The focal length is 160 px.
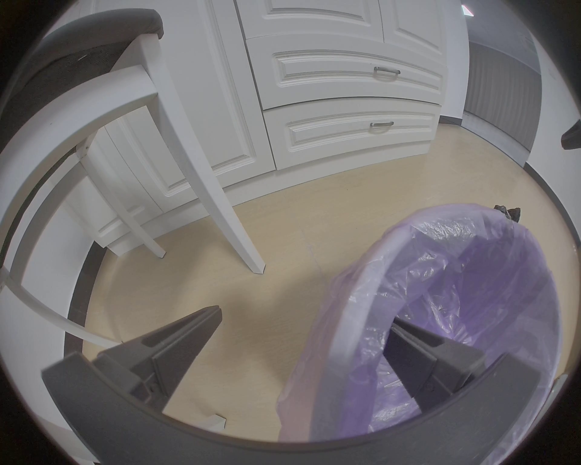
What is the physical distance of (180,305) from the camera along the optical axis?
0.32 metres

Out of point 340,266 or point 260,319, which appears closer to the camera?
point 260,319

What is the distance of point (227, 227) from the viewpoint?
22.7 cm

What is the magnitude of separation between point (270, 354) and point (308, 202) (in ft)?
1.32

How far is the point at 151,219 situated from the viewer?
0.44 meters

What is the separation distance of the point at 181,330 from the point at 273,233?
1.197ft

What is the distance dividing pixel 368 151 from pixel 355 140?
9.2 cm

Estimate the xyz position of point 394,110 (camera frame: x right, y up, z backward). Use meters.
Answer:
(0.364, 0.430, -0.395)

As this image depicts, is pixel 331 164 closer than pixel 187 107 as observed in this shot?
No

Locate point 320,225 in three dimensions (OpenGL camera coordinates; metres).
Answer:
(0.079, 0.022, -0.411)

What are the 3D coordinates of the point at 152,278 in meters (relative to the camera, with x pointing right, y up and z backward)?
(-0.435, -0.141, -0.385)

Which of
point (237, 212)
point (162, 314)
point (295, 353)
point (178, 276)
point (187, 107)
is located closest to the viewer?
point (295, 353)

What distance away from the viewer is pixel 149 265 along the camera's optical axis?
16.46 inches

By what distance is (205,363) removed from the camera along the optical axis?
231 millimetres

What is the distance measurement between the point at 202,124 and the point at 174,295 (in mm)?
442

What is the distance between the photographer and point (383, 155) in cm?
54.3

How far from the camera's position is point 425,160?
0.55 m

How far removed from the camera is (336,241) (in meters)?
0.37

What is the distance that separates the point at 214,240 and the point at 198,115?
0.34 metres

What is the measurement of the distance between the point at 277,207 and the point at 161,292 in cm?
43.2

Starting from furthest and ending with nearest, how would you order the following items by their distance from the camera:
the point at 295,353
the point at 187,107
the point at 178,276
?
the point at 178,276, the point at 187,107, the point at 295,353

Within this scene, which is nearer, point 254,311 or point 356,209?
point 254,311

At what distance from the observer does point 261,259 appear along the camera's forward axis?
33.7 cm
